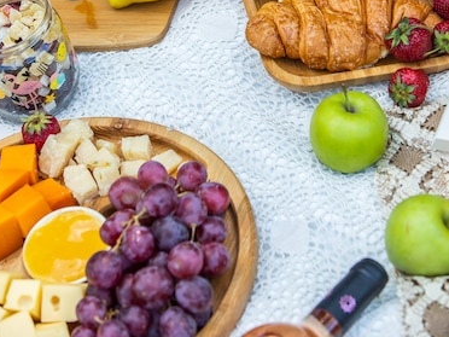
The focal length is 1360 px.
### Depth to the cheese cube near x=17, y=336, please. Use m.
0.94 m from the camera.

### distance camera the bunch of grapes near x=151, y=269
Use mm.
Approximately 897 mm.

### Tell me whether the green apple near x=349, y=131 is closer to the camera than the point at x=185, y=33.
Yep

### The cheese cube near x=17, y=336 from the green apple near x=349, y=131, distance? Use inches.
roughly 11 in

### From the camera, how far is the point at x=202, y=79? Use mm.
That's 1143 mm.

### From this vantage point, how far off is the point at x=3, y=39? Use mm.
I'd say 1092 mm.

